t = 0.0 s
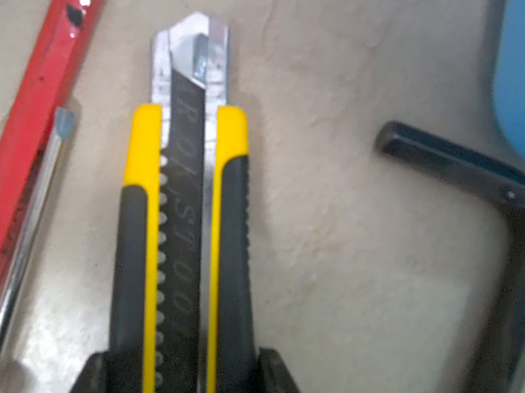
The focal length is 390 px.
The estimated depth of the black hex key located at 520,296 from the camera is 0.11 m.
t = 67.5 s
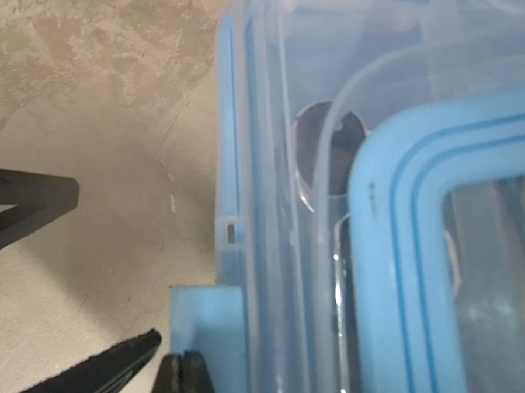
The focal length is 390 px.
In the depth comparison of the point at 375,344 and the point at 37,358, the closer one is the point at 375,344.
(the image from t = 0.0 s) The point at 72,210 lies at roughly 0.10 m from the camera.
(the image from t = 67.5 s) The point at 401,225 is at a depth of 0.09 m.
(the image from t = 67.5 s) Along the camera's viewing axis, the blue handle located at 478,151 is 0.09 m out.
